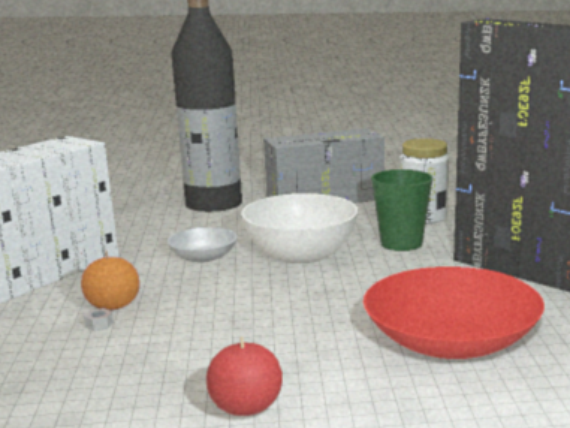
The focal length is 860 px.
The distance between the lens and the bowl near (202, 241) is 1173 mm.
The distance between the lens and the bottle near (207, 111) is 1277 mm.
The distance between the lens and the cup near (401, 207) is 1106 mm.
The distance between the lens and the point at (6, 219) is 1019 mm.
